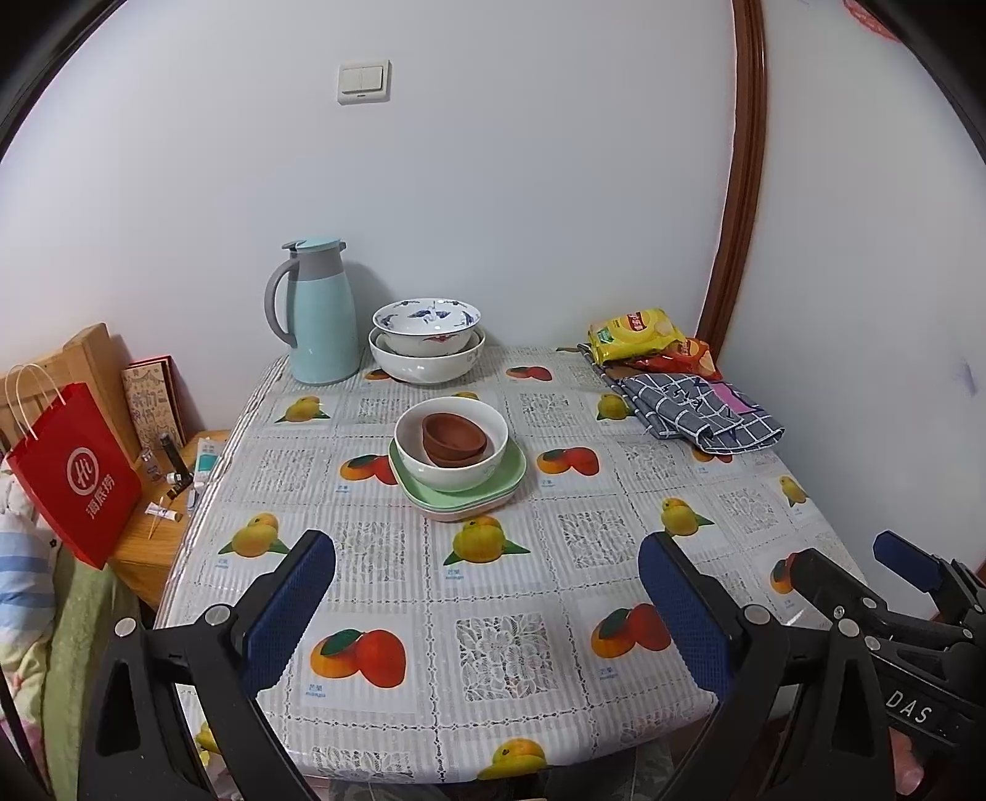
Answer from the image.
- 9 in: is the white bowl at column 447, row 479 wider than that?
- no
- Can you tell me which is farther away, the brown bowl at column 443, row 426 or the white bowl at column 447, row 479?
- the brown bowl
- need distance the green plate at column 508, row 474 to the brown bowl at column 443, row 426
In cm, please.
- 9.2 cm
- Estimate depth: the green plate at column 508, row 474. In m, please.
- 0.412 m
